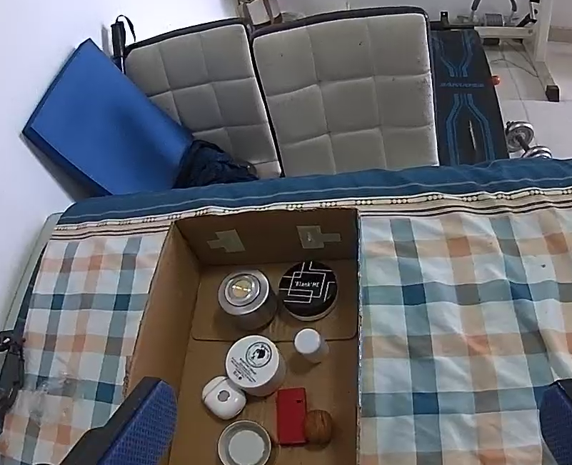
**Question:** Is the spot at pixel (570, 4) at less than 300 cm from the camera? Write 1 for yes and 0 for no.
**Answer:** 1

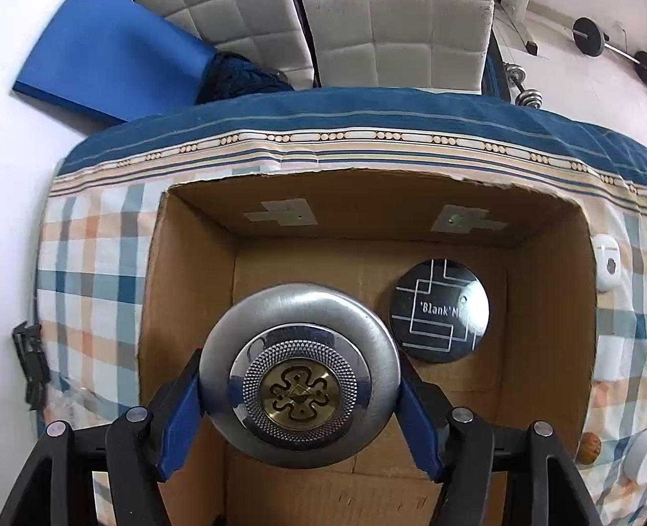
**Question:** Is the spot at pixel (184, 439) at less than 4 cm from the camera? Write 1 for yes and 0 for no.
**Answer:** 0

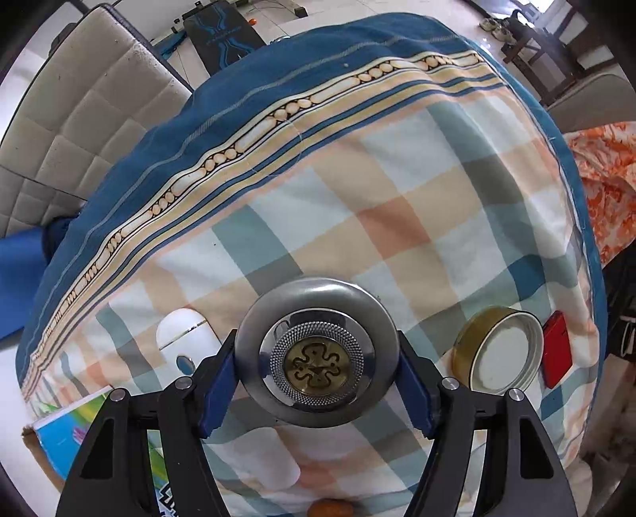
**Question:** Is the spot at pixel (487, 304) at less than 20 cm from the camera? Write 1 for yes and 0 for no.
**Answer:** 1

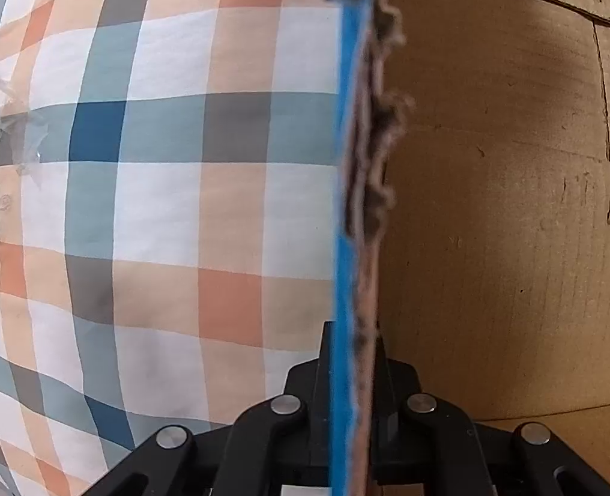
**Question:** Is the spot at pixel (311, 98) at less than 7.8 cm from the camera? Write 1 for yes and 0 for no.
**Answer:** 0

